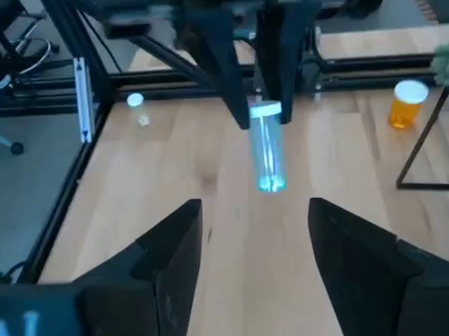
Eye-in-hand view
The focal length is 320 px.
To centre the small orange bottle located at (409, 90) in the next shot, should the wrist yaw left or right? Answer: right
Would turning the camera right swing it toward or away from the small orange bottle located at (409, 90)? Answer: toward
